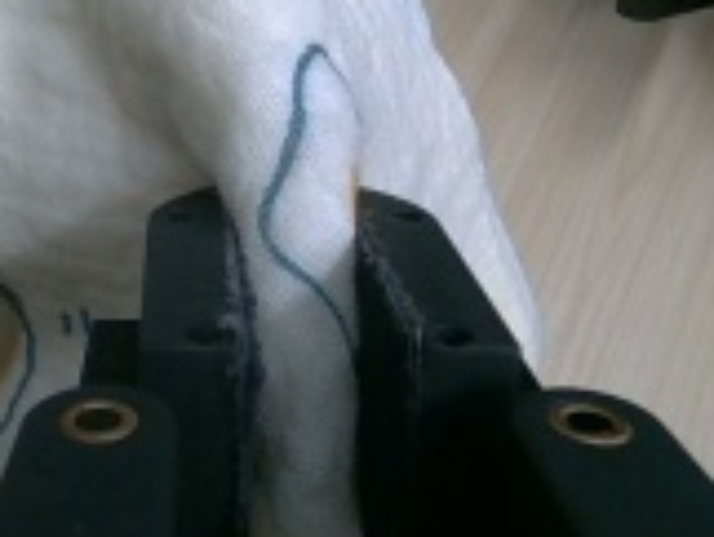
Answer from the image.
Input: Looking at this photo, is point (197,210) or point (86,459) farther from where the picture was taken?
Output: point (197,210)
Input: Please report how much more distance separates the camera from point (161,175) than from point (117,397). [centimetres] Roughly is fine.
Output: approx. 4 cm
Input: What's the depth to the white cloth at (148,11) (centimetres)? Roughly is fine.
Output: approx. 9 cm
Input: How far does the white cloth at (148,11) sit from point (161,175) (centimetres)? Roughly is fine.
Output: approx. 2 cm
Input: What's the 3D distance point (86,459) to point (325,148) (centimetres)? Roughly is fine.
Output: approx. 4 cm
Input: How far off is point (197,210) from point (552,494) (centimetres)? Roughly is fine.
Output: approx. 5 cm
Input: What distance is point (552,494) from the camera at (centimetres)? Roughly is fine.
Output: approx. 7 cm
Input: Can you tell how far point (325,148) is from the camera (centimetres)? Roughly is fine.
Output: approx. 9 cm
